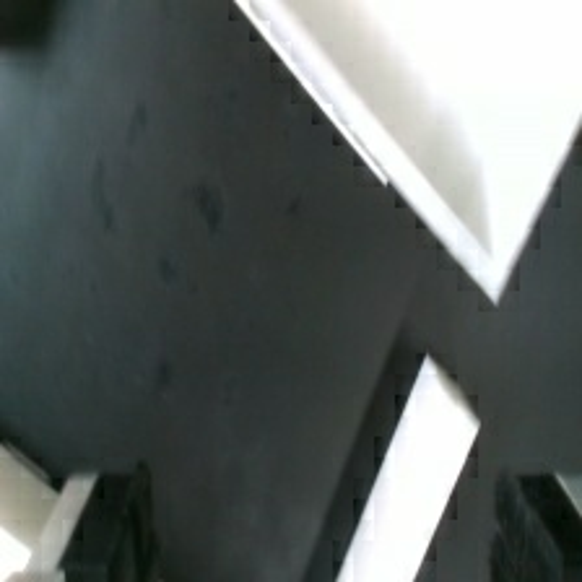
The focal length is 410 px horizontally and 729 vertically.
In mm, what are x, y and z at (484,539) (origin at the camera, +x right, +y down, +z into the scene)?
(115, 86, 250)

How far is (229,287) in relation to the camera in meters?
0.225

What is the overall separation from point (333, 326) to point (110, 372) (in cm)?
12.6

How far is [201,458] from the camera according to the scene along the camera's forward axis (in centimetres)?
24.0

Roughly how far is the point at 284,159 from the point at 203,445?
0.341 feet

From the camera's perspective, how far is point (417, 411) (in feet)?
0.732

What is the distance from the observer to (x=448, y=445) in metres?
0.208

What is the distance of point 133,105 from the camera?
210 millimetres

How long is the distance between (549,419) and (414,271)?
9.6 centimetres

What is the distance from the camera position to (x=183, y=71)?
0.683 feet

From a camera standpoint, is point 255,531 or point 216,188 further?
point 255,531

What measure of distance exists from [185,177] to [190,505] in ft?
0.358

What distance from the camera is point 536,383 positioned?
0.771ft

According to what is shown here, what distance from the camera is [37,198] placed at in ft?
0.709

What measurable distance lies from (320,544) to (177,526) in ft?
0.282

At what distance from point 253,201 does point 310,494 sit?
0.104 m

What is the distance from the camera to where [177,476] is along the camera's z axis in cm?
24.1

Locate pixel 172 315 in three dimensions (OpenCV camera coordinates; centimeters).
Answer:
(-6.8, 0.9, 22.7)

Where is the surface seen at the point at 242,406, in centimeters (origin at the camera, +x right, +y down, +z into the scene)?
(-3.0, 3.9, 23.5)
